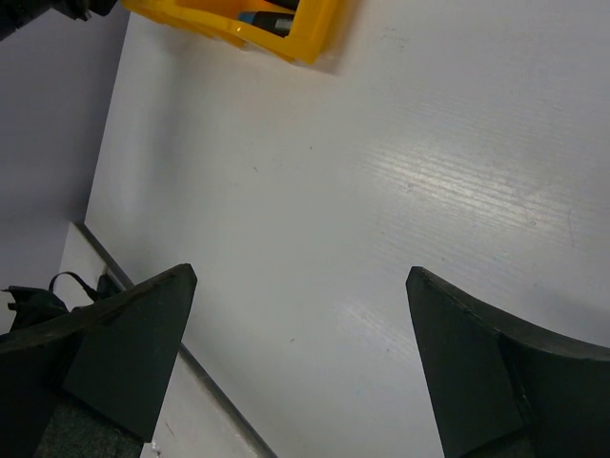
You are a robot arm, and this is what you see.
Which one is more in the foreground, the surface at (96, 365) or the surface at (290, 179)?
surface at (96, 365)
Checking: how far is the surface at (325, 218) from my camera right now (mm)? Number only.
331
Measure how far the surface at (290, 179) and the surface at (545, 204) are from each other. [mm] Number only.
216
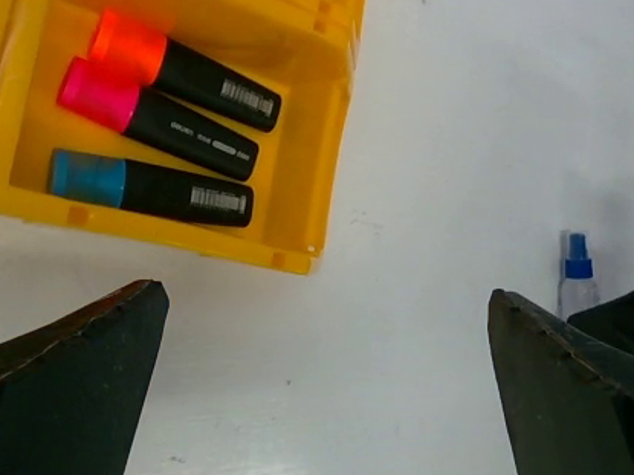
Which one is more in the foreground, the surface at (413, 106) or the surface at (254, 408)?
surface at (254, 408)
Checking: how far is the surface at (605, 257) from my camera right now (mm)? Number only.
558
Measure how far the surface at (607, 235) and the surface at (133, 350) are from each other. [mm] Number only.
532
